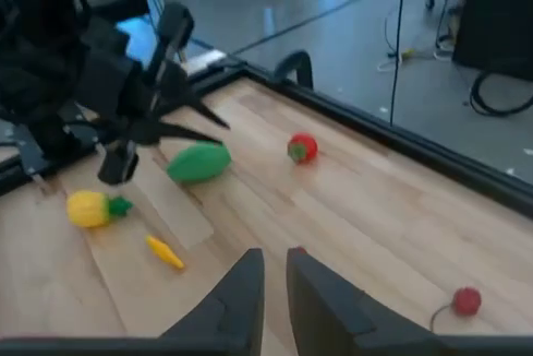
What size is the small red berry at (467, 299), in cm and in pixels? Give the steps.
Physical size: about 2.3 cm
Opposite edges: (467, 287), (467, 316)
Size in the image = 316 - 287 = 29 px
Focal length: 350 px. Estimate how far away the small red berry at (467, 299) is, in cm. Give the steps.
Distance = focal length * physical size / size in the image = 350 * 2.3 / 29 = 27.8 cm
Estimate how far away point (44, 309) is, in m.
0.383
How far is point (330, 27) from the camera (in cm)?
300.6
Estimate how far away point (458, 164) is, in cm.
41.0
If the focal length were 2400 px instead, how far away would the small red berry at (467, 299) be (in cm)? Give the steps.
Distance = focal length * physical size / size in the image = 2400 * 2.3 / 29 = 190.3 cm
